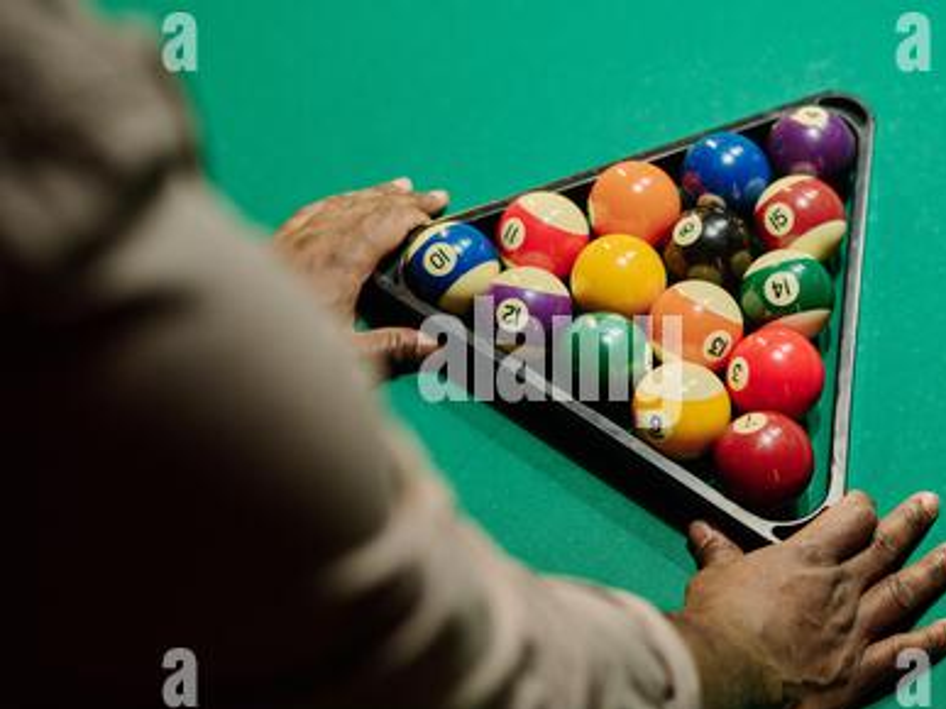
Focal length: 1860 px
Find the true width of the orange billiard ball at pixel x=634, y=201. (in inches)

Around 2 in, I'd say.

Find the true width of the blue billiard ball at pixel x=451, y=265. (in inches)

Around 2 in, I'd say.

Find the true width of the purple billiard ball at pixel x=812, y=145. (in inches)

Around 2 in, I'd say.

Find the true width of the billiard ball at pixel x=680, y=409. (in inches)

Around 2 in, I'd say.

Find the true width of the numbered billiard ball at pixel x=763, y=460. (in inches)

Around 2 in, I'd say.

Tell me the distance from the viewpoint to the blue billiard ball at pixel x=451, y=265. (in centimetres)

I'd say 113 cm.

